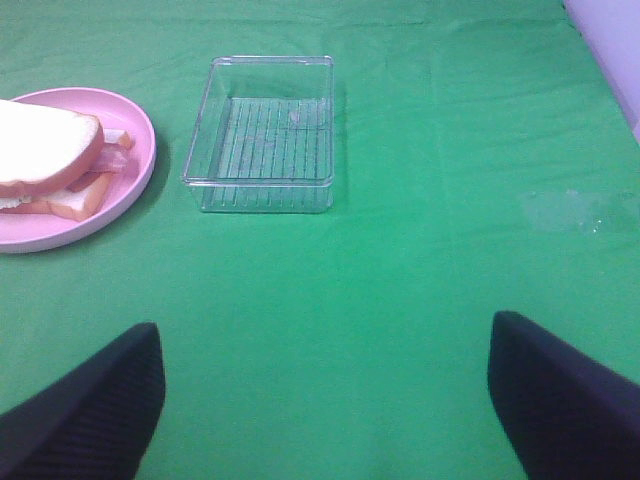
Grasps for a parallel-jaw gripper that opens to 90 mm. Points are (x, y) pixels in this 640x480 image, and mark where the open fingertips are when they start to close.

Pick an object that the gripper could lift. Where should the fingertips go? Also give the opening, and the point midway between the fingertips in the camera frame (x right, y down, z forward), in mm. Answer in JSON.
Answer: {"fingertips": [[188, 130], [225, 127]], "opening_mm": 38, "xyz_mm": [-116, -96, 517]}

